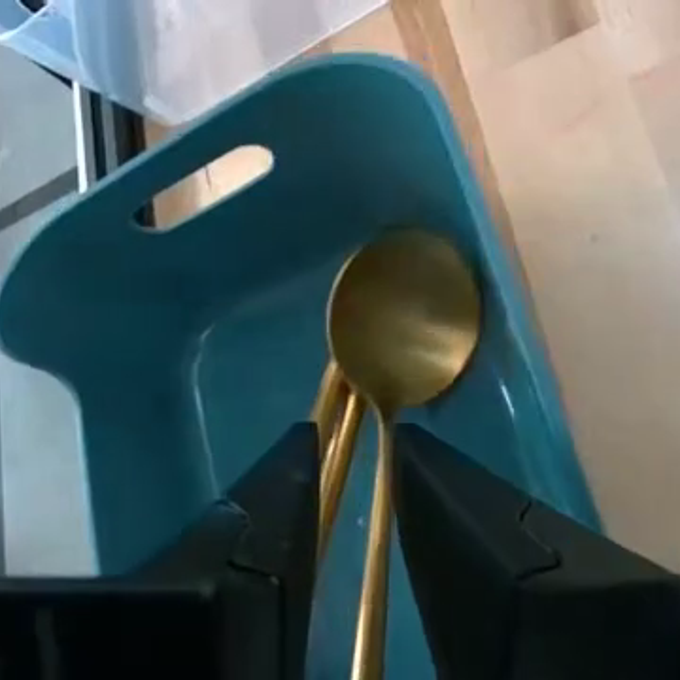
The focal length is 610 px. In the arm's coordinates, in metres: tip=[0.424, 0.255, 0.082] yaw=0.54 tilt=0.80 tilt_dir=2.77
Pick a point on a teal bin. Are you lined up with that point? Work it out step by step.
Teal bin: pixel (133, 323)
Going straight down, the gripper lands at: (497, 470)
Gap right in the picture ~ -0.110 m
Gap up in the picture ~ 0.052 m
Picture right, in the arm's axes = (cos(yaw), sin(yaw)) = (cos(0.54), sin(0.54)) = (0.858, 0.514)
Picture up, in the arm's axes = (-sin(yaw), cos(yaw)) = (-0.514, 0.858)
Move = gap right * picture right + gap up * picture up = -0.110 * (0.858, 0.514) + 0.052 * (-0.514, 0.858) = (-0.121, -0.012) m
New position = tip + move = (0.424, 0.255) + (-0.121, -0.012) = (0.303, 0.243) m
Distance to move = sqrt((-0.121)**2 + (-0.012)**2) = 0.122 m
Lined up (within 0.02 m)? 0.122 >= 0.02, so no
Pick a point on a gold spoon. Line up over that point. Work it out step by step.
Gold spoon: pixel (403, 339)
Going straight down, the gripper lands at: (497, 470)
Gap right in the picture ~ -0.016 m
Gap up in the picture ~ 0.037 m
Picture right, in the arm's axes = (cos(yaw), sin(yaw)) = (cos(0.54), sin(0.54)) = (0.858, 0.514)
Picture up, in the arm's axes = (-sin(yaw), cos(yaw)) = (-0.514, 0.858)
Move = gap right * picture right + gap up * picture up = -0.016 * (0.858, 0.514) + 0.037 * (-0.514, 0.858) = (-0.033, 0.024) m
New position = tip + move = (0.424, 0.255) + (-0.033, 0.024) = (0.391, 0.279) m
Distance to move = sqrt((-0.033)**2 + 0.024**2) = 0.041 m
Lined up before the move (within 0.02 m)? 0.041 >= 0.02, so no
